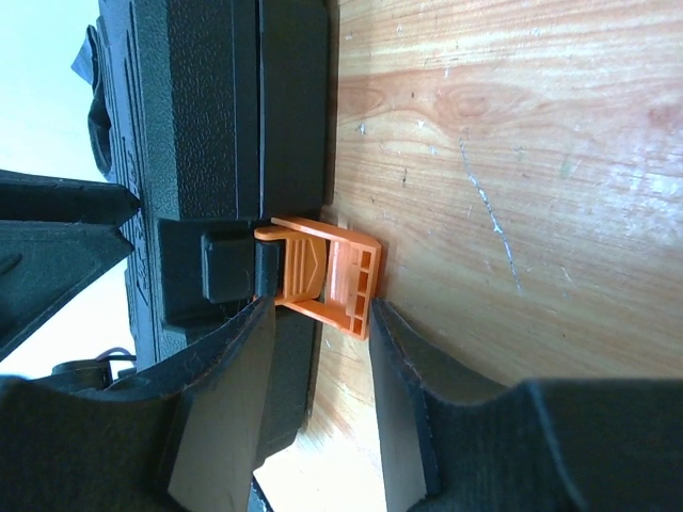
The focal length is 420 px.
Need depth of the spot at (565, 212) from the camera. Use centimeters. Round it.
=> Approximately 9 centimeters.
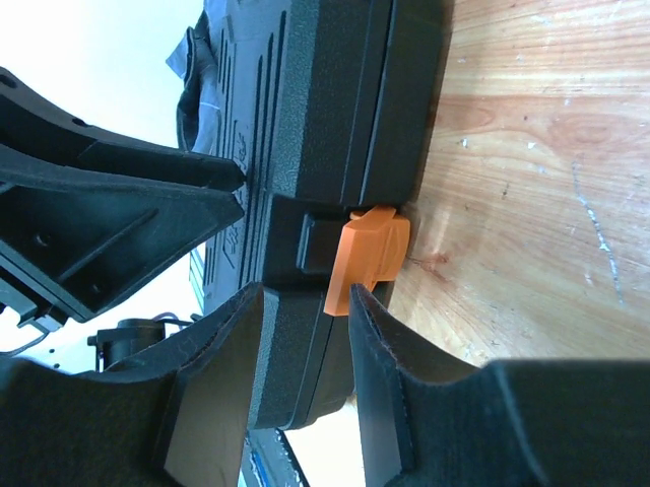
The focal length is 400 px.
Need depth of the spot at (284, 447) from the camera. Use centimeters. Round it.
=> Approximately 34 centimeters.
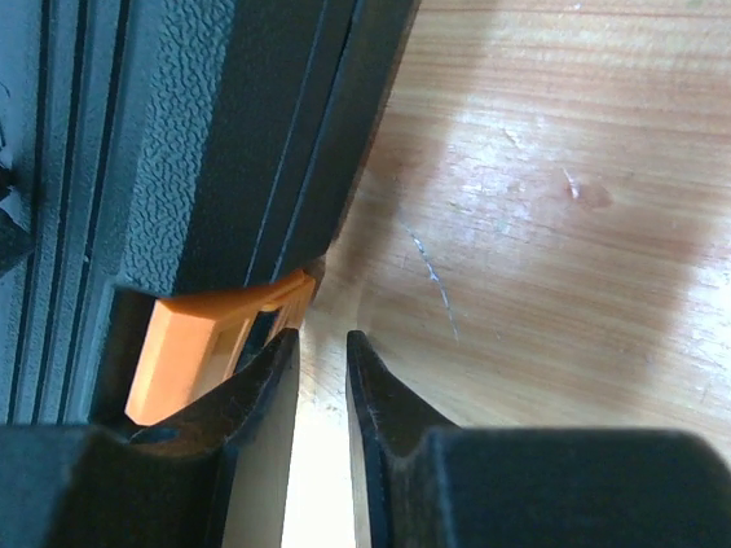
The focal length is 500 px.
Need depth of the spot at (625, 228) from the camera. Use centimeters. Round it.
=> Approximately 11 centimeters.
